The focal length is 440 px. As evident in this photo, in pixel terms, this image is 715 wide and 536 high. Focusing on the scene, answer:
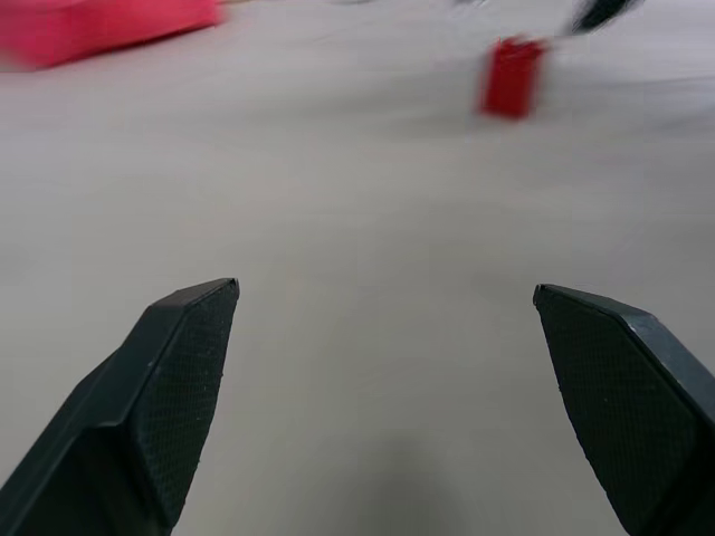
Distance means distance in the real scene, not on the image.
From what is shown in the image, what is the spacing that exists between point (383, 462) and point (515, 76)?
0.26m

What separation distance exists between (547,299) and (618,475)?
0.118 feet

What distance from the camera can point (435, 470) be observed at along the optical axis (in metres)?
0.10

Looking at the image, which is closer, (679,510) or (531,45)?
(679,510)

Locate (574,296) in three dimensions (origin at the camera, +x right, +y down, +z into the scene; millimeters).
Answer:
(43, 5, 86)

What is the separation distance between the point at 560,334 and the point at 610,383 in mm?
18

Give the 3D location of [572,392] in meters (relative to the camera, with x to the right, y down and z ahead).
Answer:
(0.042, 0.024, 0.085)

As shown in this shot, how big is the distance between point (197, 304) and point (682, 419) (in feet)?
0.25

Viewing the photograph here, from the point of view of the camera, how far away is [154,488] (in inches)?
2.41

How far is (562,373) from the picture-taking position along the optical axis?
0.295 feet

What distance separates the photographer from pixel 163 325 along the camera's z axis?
0.229 ft

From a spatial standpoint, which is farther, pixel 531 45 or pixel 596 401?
pixel 531 45

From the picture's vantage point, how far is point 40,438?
0.183 feet

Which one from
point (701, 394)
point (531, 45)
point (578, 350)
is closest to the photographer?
point (701, 394)

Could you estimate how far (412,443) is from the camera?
107 millimetres

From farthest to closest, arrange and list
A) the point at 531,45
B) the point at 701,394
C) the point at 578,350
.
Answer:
the point at 531,45 > the point at 578,350 > the point at 701,394

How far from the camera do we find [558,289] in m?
0.09

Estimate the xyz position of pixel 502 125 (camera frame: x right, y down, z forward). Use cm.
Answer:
(8.9, -8.9, 26.9)

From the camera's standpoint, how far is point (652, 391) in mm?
64

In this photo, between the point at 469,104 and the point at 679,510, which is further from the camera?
the point at 469,104

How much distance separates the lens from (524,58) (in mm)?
274

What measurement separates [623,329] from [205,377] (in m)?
0.07

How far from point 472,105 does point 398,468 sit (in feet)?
0.85
